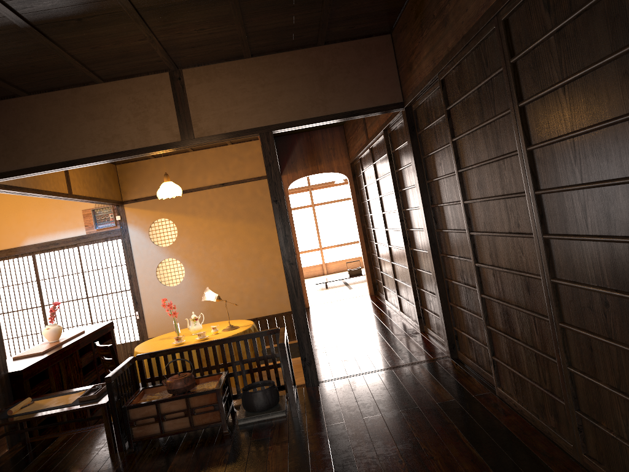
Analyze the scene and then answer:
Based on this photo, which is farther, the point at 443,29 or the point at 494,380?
the point at 494,380

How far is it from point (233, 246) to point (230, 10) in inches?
201

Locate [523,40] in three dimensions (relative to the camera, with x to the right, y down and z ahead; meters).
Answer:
(0.86, -0.74, 2.23)

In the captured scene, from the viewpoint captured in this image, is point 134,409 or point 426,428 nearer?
point 426,428

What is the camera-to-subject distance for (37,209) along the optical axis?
7956 millimetres

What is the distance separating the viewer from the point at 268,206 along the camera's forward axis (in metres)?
8.10

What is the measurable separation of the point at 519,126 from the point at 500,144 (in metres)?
0.29

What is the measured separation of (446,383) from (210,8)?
285 cm

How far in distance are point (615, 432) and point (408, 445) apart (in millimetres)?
1098

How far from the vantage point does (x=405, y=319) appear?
6.01m

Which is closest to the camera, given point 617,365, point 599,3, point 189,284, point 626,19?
point 626,19

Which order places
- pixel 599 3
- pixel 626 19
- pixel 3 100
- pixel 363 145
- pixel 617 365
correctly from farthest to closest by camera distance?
pixel 363 145
pixel 3 100
pixel 617 365
pixel 599 3
pixel 626 19

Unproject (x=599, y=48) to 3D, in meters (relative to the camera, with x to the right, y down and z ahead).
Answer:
(0.91, -0.55, 1.74)

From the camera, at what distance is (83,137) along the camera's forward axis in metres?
4.17

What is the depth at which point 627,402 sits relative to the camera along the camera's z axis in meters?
1.96

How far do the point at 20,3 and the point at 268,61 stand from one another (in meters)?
1.87

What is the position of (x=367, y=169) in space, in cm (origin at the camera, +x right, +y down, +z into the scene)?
(66, -63, 679)

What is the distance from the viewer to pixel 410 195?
16.2 ft

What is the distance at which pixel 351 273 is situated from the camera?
1022 cm

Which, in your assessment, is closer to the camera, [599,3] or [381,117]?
[599,3]

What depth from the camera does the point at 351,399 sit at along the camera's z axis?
376 cm

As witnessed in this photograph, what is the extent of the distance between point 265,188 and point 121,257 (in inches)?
170

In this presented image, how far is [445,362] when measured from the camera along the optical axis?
4.20 meters
